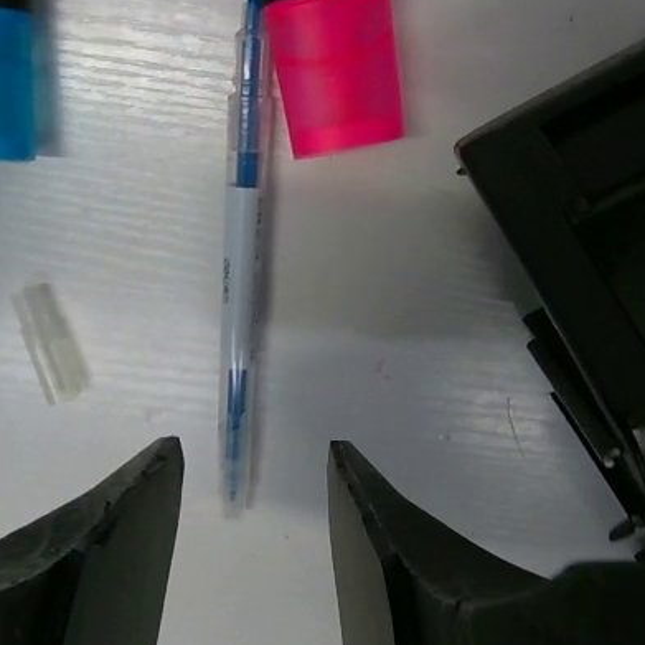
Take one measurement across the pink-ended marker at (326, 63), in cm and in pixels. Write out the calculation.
Real size ≈ 2.6 cm
Edges: (277, 70), (396, 55)
Size in the image = √((396 − 277)² + (70 − 55)²) = 120 px
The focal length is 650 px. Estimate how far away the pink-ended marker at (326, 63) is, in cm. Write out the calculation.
Distance = focal length × real size ÷ size in the image = 650 × 2.6 ÷ 120 = 14.1 cm
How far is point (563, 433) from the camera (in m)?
0.19
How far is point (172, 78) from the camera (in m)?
0.15
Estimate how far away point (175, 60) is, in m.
0.15
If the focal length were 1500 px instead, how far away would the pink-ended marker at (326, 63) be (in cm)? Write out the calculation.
Distance = focal length × real size ÷ size in the image = 1500 × 2.6 ÷ 120 = 32.5 cm
